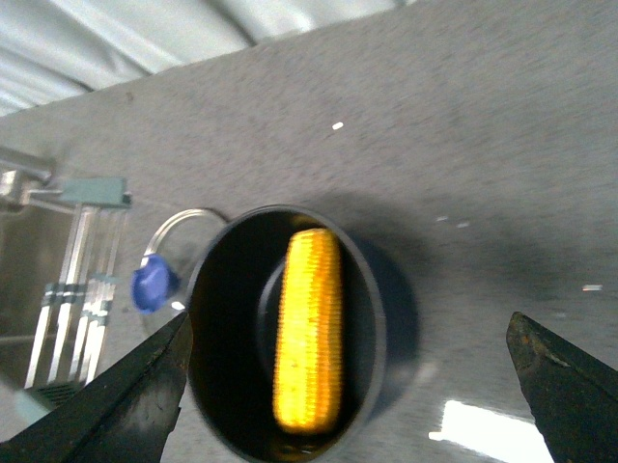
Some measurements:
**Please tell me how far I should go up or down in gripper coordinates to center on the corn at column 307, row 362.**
down: 5.6 in

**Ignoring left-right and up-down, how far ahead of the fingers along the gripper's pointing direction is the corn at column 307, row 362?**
4.5 in

